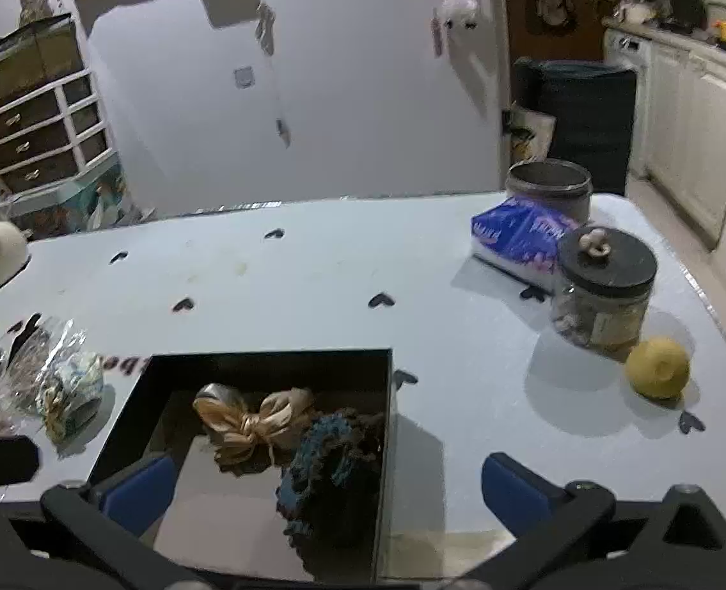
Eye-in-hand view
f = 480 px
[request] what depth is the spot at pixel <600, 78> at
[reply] 1.089 m
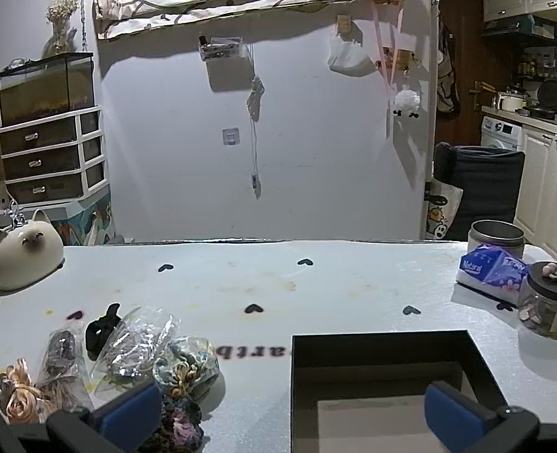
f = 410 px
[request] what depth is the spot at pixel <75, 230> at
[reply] 1.186 m
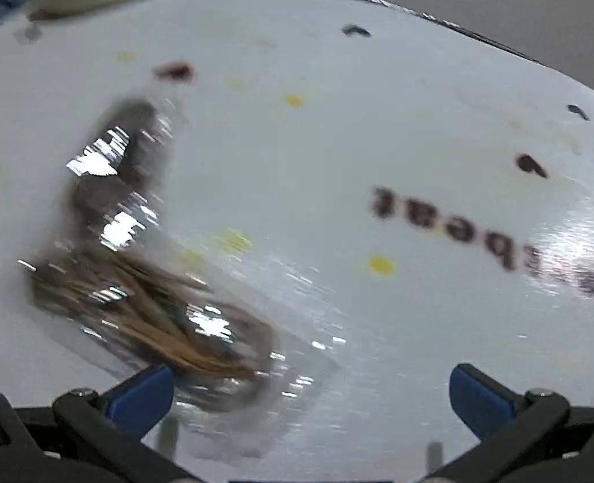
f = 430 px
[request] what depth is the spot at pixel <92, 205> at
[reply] 0.198 m
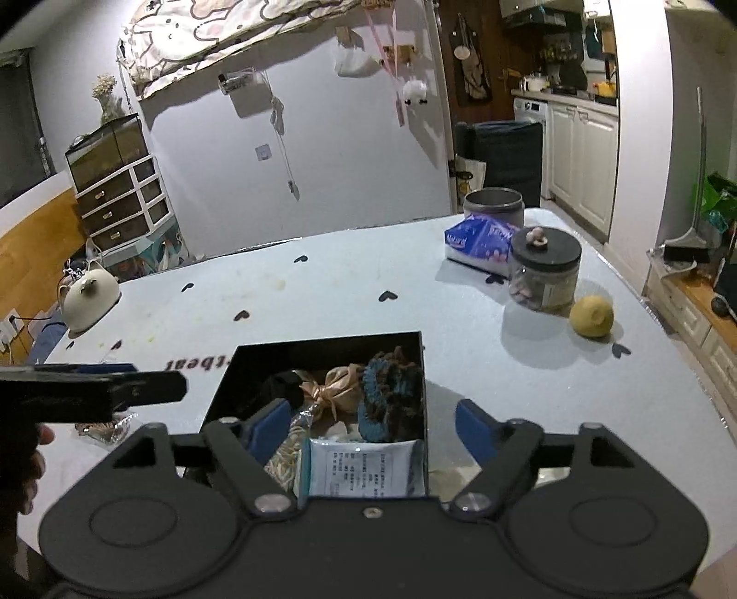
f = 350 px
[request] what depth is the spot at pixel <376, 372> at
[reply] 0.281 m
